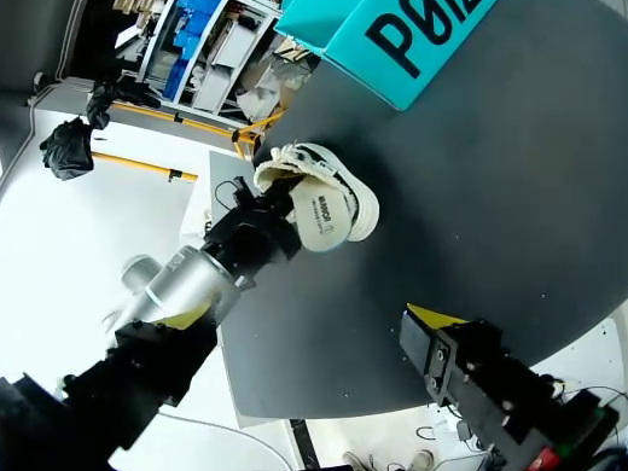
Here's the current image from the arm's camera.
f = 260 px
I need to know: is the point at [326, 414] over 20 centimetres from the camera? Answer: yes
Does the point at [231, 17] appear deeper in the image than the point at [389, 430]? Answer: yes
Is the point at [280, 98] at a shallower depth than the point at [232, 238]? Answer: no
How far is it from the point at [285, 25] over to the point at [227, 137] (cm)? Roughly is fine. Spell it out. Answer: two hundred three centimetres
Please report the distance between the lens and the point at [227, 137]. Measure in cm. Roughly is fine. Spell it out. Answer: two hundred eighteen centimetres
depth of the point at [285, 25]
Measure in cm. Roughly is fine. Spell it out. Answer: thirty-eight centimetres
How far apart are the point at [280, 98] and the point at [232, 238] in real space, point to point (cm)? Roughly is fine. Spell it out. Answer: two hundred seventeen centimetres
